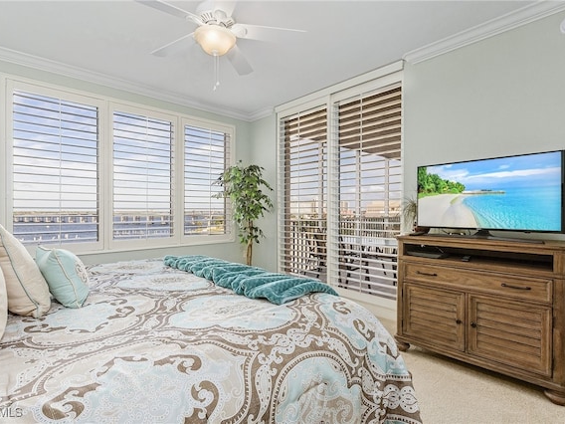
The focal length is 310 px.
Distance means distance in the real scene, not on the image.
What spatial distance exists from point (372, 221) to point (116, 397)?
10.2 feet

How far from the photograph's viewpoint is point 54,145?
320 cm

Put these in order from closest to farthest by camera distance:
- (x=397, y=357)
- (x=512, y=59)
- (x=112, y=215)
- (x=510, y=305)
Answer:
(x=397, y=357)
(x=510, y=305)
(x=512, y=59)
(x=112, y=215)

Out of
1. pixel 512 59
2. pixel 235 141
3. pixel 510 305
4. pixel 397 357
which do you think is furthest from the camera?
pixel 235 141

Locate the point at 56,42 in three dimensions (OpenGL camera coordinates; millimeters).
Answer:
(-2049, 1533, -2766)

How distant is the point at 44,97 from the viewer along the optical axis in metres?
3.16

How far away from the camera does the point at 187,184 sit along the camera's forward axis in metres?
4.28

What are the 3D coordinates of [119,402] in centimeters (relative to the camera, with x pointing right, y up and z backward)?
(-41, -48, -78)

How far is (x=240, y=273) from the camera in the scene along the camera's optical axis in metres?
1.90

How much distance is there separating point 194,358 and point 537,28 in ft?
10.7

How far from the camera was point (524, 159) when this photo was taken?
227cm

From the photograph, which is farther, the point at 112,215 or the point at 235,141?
the point at 235,141

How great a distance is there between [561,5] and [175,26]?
2898 mm

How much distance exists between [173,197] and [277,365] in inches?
138

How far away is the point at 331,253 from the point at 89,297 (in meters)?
2.86

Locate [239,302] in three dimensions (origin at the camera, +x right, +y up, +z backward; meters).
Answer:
(-0.21, -0.43, -1.49)

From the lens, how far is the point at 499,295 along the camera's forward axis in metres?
2.23

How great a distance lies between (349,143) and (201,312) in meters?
2.95

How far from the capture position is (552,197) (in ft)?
7.06

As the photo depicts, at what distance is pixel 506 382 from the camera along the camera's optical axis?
89.3 inches

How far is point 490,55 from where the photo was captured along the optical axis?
8.81 feet

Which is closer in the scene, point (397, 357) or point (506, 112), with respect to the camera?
point (397, 357)

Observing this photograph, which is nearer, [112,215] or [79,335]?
[79,335]
